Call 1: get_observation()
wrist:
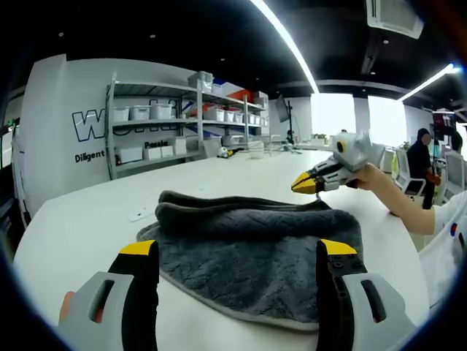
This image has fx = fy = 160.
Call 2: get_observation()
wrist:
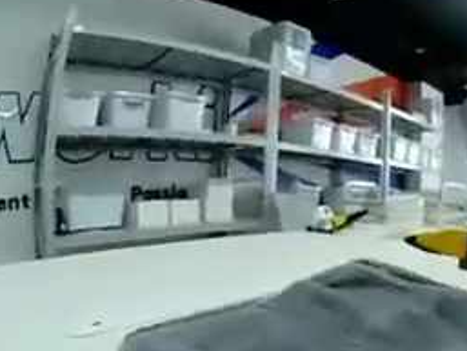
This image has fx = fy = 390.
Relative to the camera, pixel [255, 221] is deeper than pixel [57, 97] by 0.9 metres.
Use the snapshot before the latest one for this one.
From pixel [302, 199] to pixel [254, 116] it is 4.0 metres.
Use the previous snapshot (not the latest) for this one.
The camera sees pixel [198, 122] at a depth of 2.4 metres.
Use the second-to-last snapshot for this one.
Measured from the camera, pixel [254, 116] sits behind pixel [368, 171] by 3.7 metres.
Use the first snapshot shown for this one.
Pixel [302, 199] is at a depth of 0.4 metres.
